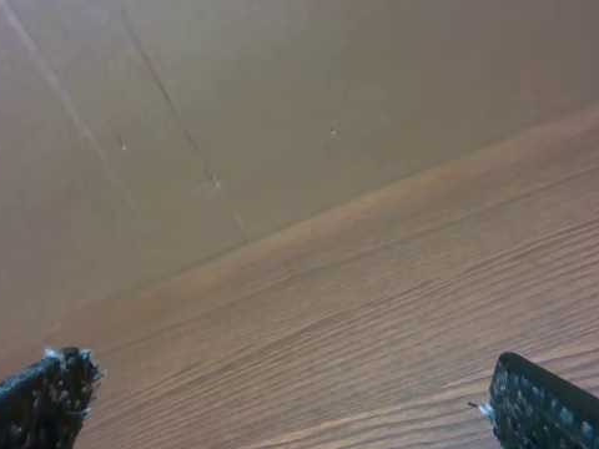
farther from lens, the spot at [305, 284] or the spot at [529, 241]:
The spot at [305, 284]
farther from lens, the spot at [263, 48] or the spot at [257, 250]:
The spot at [257, 250]
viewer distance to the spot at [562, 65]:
0.535 meters
